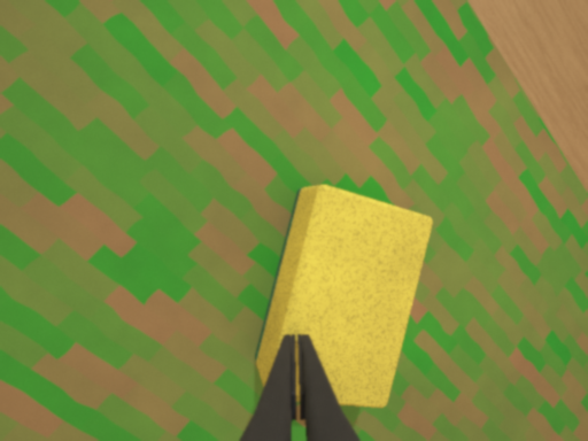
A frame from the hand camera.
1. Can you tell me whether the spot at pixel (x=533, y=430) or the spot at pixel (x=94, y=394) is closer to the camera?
the spot at pixel (x=94, y=394)
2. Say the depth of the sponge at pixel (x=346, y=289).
roughly 14.9 cm
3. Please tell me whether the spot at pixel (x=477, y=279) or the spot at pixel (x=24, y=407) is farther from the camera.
the spot at pixel (x=477, y=279)
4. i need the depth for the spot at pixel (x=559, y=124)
roughly 142.1 cm
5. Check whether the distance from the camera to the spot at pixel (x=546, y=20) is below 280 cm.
yes
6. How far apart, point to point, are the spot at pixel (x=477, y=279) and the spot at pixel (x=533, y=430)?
roughly 14.6 cm
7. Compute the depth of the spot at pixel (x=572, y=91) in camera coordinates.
roughly 143.1 cm
